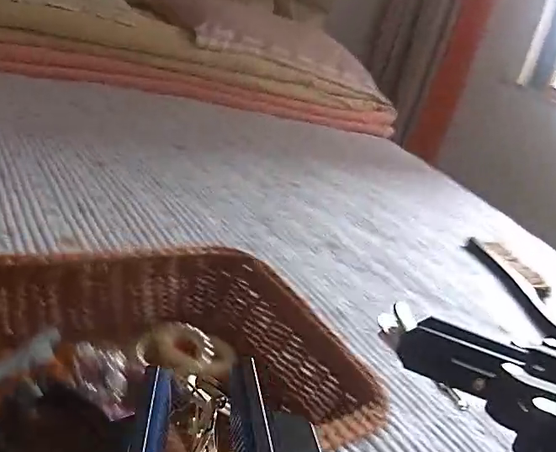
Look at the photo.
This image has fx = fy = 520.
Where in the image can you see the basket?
column 110, row 284
